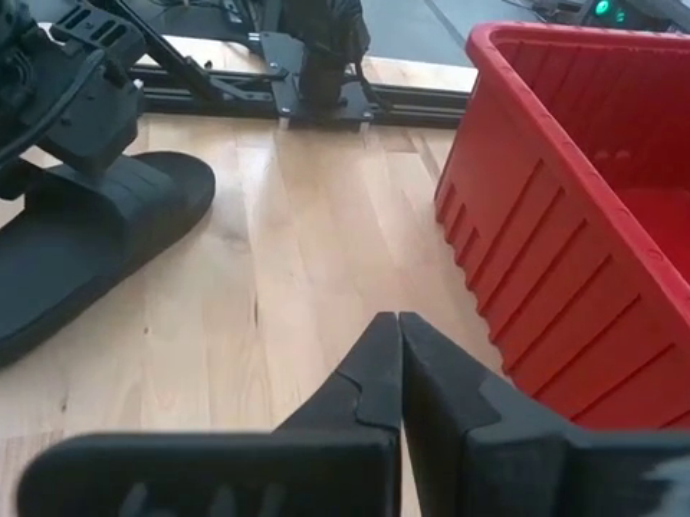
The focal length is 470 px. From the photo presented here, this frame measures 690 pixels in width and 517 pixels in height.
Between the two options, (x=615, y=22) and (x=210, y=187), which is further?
(x=615, y=22)

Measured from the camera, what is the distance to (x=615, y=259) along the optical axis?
0.263 metres

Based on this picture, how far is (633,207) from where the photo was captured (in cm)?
60.1

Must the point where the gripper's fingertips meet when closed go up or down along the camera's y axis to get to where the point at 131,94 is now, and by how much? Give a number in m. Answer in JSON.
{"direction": "up", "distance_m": 0.124}

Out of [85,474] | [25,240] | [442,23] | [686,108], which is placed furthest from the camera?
[442,23]

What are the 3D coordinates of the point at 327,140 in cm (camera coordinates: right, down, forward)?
(-2.2, -15.2, 59.6)

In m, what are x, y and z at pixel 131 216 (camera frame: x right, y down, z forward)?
(-0.169, -0.034, 0.373)

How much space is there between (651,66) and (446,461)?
0.563m

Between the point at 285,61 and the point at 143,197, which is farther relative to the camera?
the point at 285,61

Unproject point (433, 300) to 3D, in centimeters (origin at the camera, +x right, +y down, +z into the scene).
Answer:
(8.9, 4.2, 46.1)

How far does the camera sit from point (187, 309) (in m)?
0.399

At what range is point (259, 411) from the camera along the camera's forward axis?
0.356 meters

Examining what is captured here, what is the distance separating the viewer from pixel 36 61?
27.4 centimetres

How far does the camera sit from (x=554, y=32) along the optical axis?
16.96 inches

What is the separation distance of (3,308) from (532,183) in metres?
0.396

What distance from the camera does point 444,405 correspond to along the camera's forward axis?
0.067 meters

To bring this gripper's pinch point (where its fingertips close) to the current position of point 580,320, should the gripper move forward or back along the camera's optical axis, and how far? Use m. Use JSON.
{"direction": "forward", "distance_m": 0.208}

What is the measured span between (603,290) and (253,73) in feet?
1.664

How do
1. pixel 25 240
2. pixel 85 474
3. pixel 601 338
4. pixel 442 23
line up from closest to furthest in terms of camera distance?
1. pixel 85 474
2. pixel 601 338
3. pixel 25 240
4. pixel 442 23

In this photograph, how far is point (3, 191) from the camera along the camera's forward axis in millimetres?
298

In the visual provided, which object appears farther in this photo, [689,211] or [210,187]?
[689,211]

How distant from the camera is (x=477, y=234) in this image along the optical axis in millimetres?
451

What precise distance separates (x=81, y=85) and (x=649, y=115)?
577 mm

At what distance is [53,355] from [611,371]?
1.286 ft

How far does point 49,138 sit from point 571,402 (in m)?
0.392

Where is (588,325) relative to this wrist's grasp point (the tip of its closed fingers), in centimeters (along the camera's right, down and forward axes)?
(15.0, 2.7, 19.8)

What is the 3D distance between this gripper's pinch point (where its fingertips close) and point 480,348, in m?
0.351
